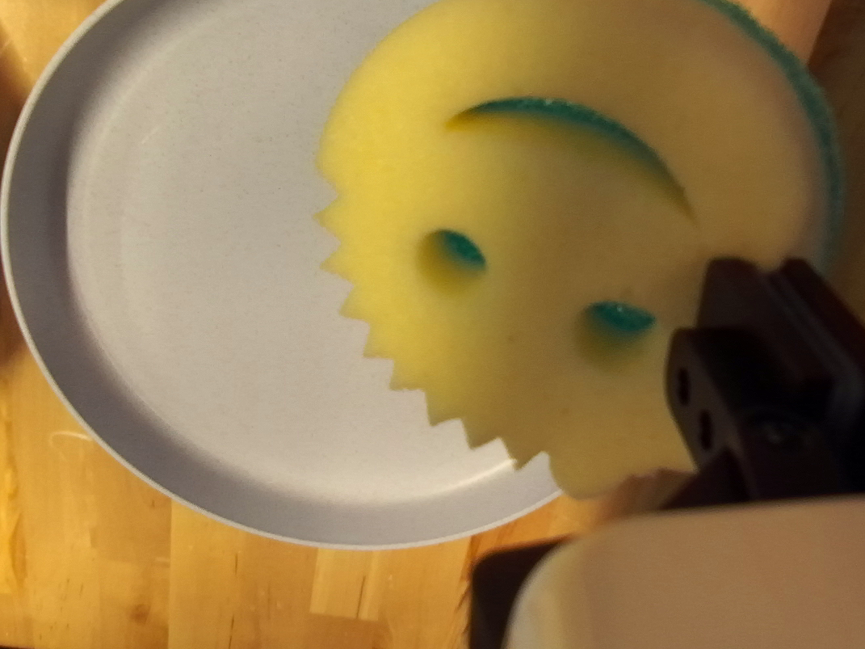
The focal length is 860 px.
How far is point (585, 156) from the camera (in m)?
0.147
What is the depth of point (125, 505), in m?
0.403
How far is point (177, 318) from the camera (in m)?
0.346
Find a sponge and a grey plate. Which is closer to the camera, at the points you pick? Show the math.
Sponge: at (581, 143), depth ≈ 14.7 cm
Grey plate: at (166, 191), depth ≈ 31.8 cm
Compare the depths: 14.7 < 31.8
Closer: sponge
